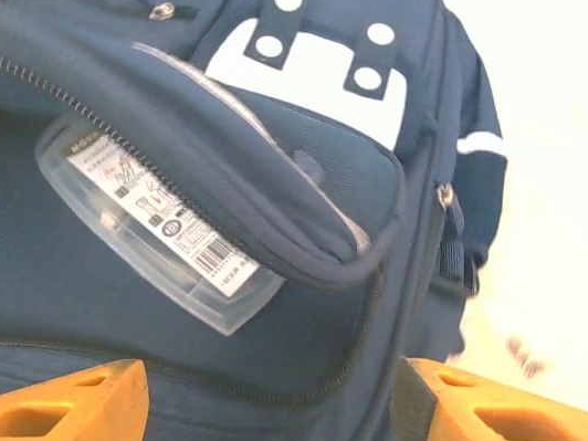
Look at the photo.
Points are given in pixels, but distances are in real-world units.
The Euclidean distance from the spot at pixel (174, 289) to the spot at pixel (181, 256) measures fourteen millimetres.
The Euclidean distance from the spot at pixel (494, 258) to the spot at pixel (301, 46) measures two hundred eight millimetres.
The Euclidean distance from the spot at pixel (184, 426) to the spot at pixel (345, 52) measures two hundred seventeen millimetres.
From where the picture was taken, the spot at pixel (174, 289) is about one hundred eighty-five millimetres away.
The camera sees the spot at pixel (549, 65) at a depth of four hundred fifty-seven millimetres.
